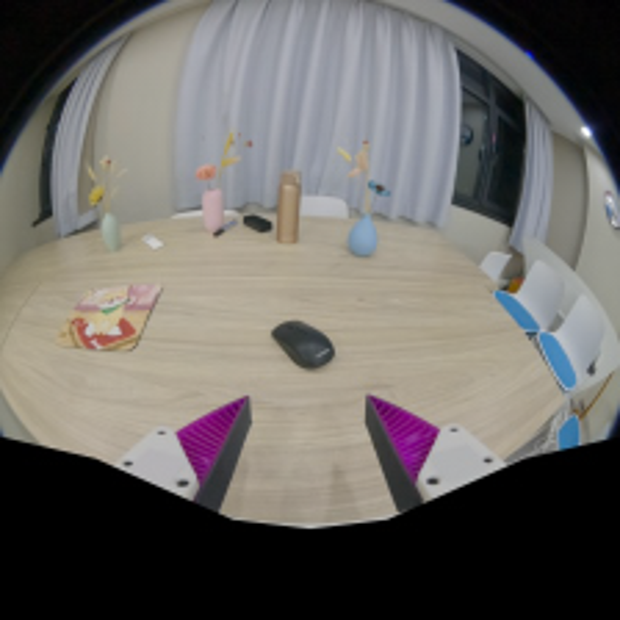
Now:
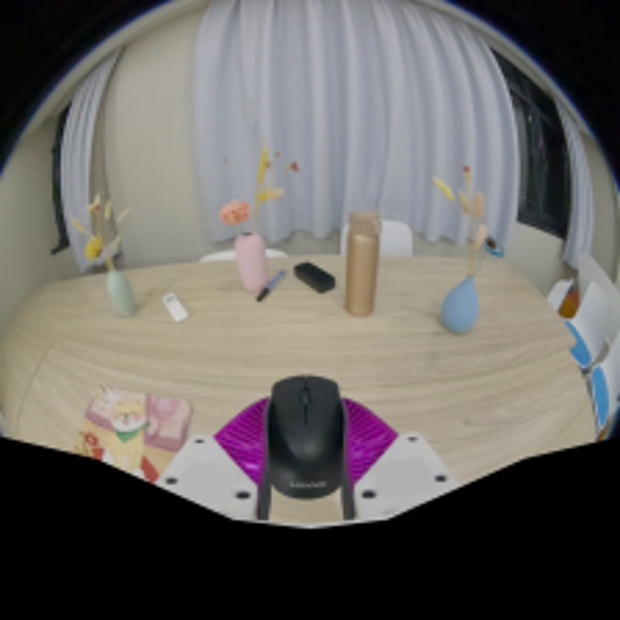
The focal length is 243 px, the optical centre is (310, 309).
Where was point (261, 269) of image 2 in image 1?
[219, 216]
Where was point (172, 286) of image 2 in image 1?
[150, 231]
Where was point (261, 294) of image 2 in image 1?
[217, 232]
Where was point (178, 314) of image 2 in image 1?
[155, 244]
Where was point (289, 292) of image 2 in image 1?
[238, 231]
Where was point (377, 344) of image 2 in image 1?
[296, 257]
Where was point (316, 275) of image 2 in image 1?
[259, 222]
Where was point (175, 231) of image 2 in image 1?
[148, 201]
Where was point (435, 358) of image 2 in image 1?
[339, 266]
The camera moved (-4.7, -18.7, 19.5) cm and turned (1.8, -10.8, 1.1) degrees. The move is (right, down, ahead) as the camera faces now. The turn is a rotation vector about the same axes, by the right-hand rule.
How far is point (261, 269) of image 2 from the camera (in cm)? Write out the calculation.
In image 1: (219, 216)
Lens distortion: too large to triangulate
Depth by eye ≈ 56.8 cm
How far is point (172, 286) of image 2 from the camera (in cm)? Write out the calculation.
In image 1: (150, 231)
Lens distortion: too large to triangulate
Depth by eye ≈ 65.0 cm
